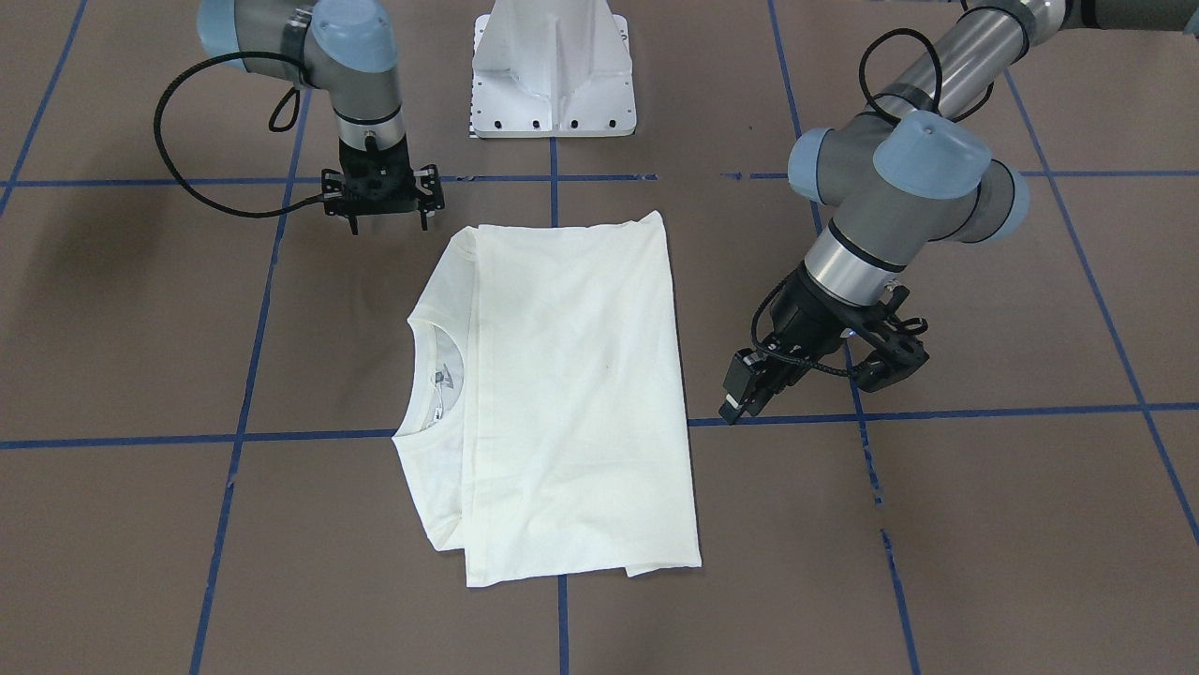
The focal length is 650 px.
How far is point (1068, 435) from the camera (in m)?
0.86
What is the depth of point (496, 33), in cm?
99.2
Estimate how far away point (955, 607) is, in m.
0.76
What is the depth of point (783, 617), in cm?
75.1
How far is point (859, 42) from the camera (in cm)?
115.2
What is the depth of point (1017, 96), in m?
1.12
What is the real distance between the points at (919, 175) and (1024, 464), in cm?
55.6
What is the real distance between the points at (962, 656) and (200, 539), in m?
0.89
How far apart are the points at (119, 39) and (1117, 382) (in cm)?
162.2
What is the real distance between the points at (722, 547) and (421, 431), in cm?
39.7
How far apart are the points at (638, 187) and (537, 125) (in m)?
0.19
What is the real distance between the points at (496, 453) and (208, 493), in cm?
34.8
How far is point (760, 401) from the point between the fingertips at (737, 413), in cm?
2.7
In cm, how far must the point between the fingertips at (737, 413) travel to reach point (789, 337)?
13.2
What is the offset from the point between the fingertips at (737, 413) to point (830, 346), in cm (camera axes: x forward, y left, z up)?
-10.6, -6.2, 7.3
